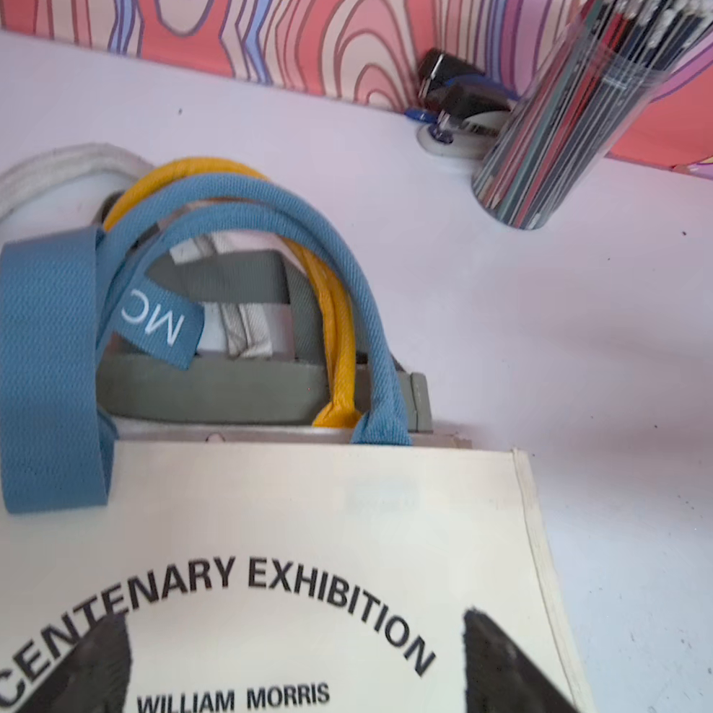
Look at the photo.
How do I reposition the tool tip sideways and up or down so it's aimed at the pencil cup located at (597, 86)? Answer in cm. The planar move that aligns the end effector with the pencil cup located at (597, 86) is 22.9 centimetres to the right and 10.1 centimetres up.
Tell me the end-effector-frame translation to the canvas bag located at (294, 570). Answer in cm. In the gripper's frame, the offset from the fingertips to the canvas bag located at (294, 570) is 0.2 centimetres to the right, 9.5 centimetres down and 10.2 centimetres forward.
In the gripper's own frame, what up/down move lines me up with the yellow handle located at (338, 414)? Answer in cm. The gripper's vertical error to the yellow handle located at (338, 414), expressed in its own frame, is 5.9 centimetres down.
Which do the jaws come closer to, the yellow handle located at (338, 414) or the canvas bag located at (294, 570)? Among the yellow handle located at (338, 414) and the canvas bag located at (294, 570), the end effector's fingertips are closer to the canvas bag.
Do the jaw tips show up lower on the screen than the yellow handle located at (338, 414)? Yes.
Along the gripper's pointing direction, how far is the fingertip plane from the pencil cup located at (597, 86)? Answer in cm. The remaining forward travel before the fingers are even with the pencil cup located at (597, 86) is 34.9 centimetres.
